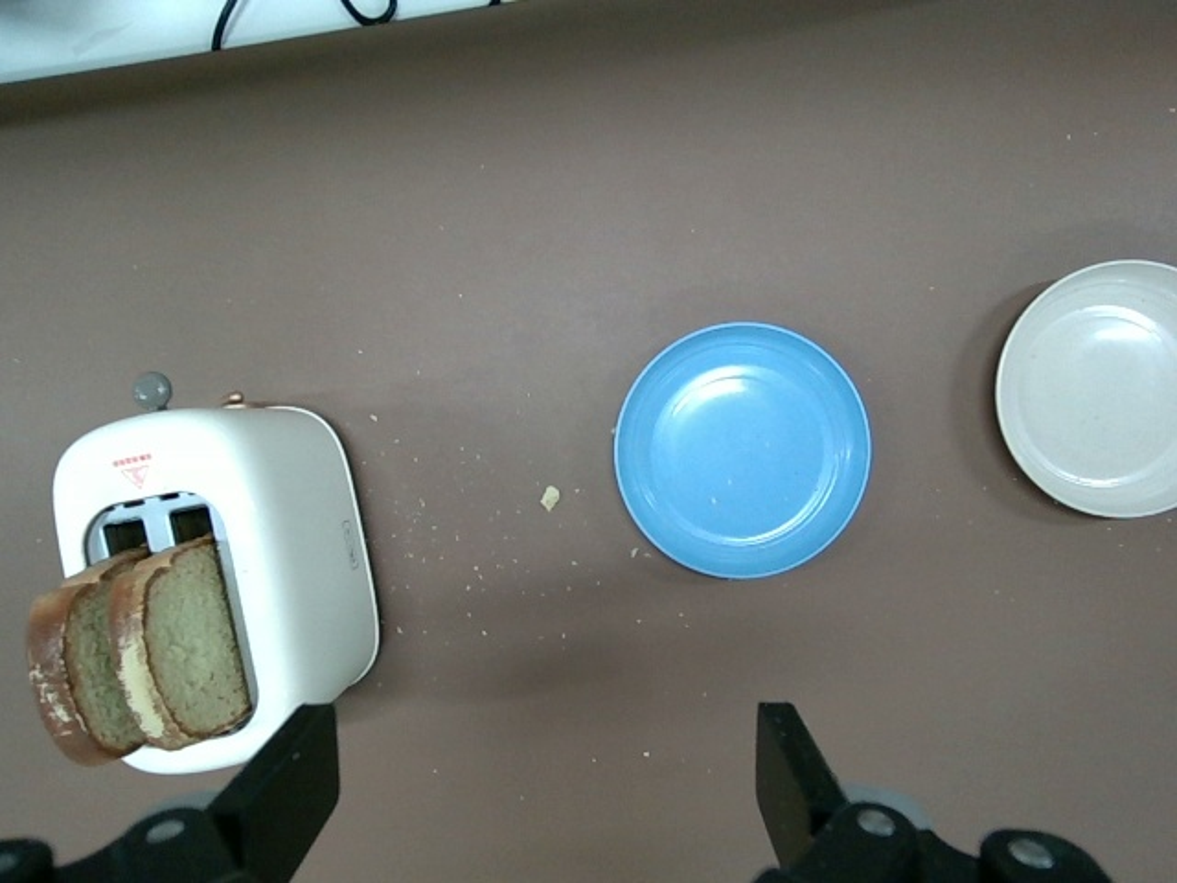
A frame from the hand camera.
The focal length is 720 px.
**Compare the true physical dimensions of the blue plate located at (742, 446) and the slice. Which is smaller?**
the slice

**quick one: does the slice move right or left to get to the blue plate located at (742, 446)?**
right

**In the wrist camera's frame, what's the left/right, up/down and forward/back translation from the toaster located at (243, 473) to the blue plate located at (742, 446)? Give it in meters.**
right: 0.330 metres, up: 0.017 metres, forward: 0.139 metres

**The slice is fixed in place. Closer to the camera or farther from it: which way does the blue plate located at (742, 446) have to go to reach it?**
closer

